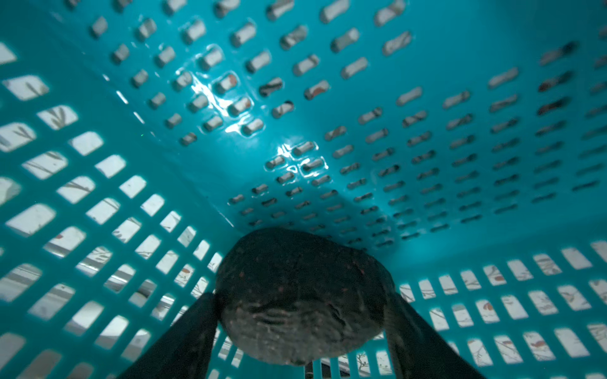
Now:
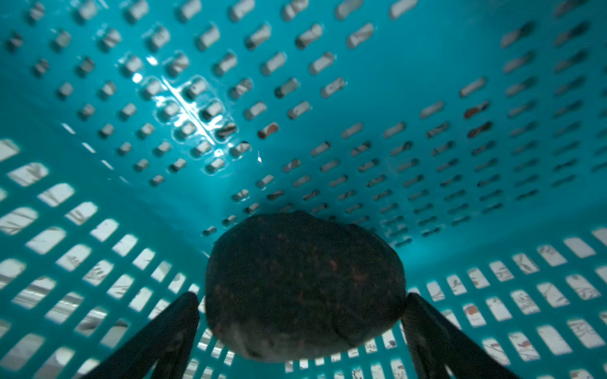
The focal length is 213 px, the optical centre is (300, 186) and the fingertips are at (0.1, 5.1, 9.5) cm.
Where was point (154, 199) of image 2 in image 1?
[183, 160]
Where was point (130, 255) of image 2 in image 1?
[158, 216]
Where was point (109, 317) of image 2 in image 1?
[137, 276]
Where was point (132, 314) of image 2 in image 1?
[160, 276]
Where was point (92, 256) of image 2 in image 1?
[121, 212]
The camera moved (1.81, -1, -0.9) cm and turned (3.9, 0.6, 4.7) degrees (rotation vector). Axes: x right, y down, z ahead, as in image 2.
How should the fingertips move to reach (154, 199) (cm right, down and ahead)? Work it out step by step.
Same point in image 1: (183, 160)
Lens distortion: small
Corrected for the turn = (183, 160) rotated by (-3.9, -0.6, -4.7) degrees = (179, 184)
Parallax in x = 179 - 154 = 25 px
Pixels from centre = 179 - 300 = -121 px
Depth = (focal length × move right - pixels from centre × move ahead) / parallax = (213 × 1.81 - (-121) × (-0.9)) / 25 = (385.53 - 108.9) / 25 = 276.63 / 25 = 11.1 cm
Right of the camera = (x - centre x) × depth / focal length = (154 - 300) × 11.1 / 213 = -7.6 cm
Down from the camera = (y - centre y) × depth / focal length = (199 - 186) × 11.1 / 213 = 0.7 cm
From the fingertips = (right, down, depth) - fingertips = (-7.6, 0.7, 11.1) - (0.1, 5.1, 9.5) = (-7.7, -4.4, 1.6) cm
Would the fingertips close on that exact spot? no
